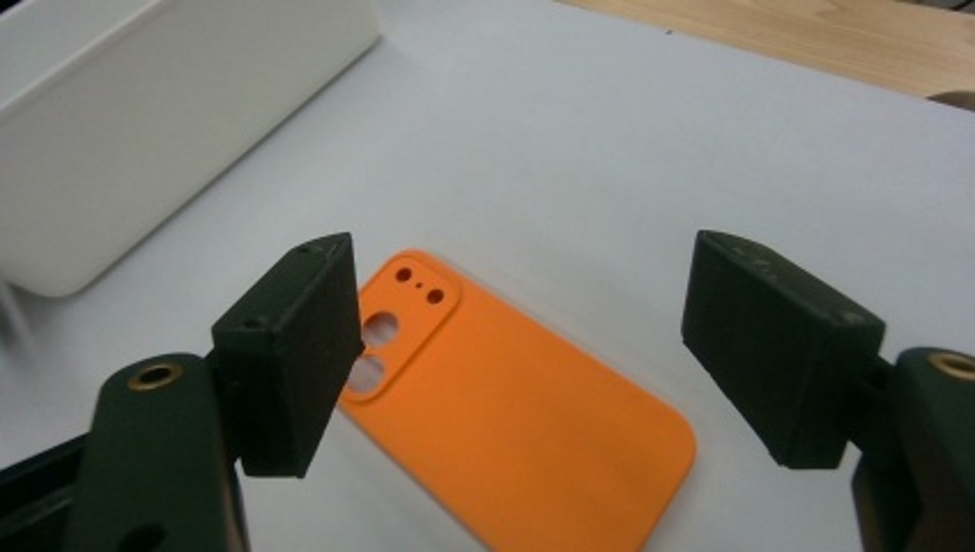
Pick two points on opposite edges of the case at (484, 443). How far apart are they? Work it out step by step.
True span: about 7.3 cm
Edge pixels: (446, 504), (555, 334)
Span in the image = sqrt((555 - 446)^2 + (504 - 334)^2) = 202 px
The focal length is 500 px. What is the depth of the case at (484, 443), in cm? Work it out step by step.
Distance = focal length * true span / span in the image = 500 * 7.3 / 202 = 18.1 cm
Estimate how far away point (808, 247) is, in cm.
19.8
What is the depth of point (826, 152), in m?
0.219
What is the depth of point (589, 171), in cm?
24.6
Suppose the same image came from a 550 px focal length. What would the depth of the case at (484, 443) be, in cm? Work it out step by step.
Distance = focal length * true span / span in the image = 550 * 7.3 / 202 = 19.9 cm
